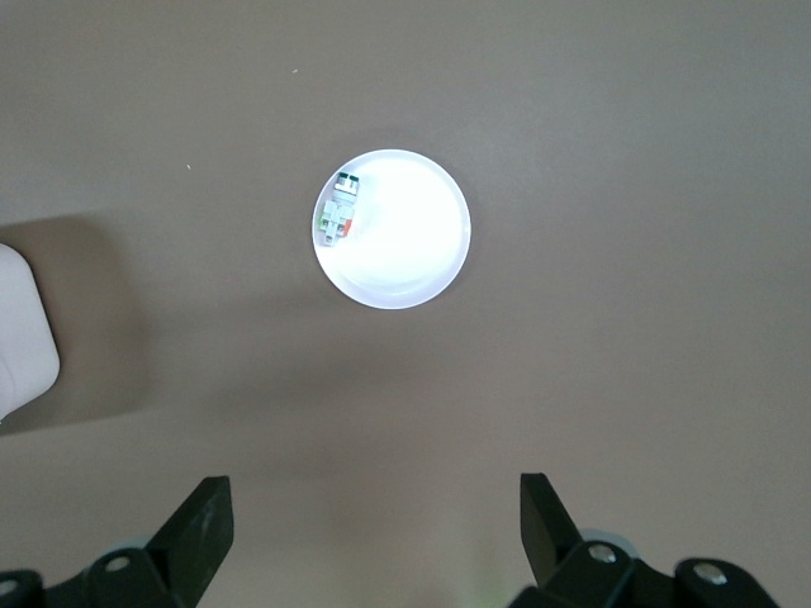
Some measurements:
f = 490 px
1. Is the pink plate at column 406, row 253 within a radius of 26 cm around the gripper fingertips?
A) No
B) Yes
A) No
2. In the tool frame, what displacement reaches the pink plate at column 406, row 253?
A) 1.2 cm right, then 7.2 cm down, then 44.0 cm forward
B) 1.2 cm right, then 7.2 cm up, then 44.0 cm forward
B) 1.2 cm right, then 7.2 cm up, then 44.0 cm forward
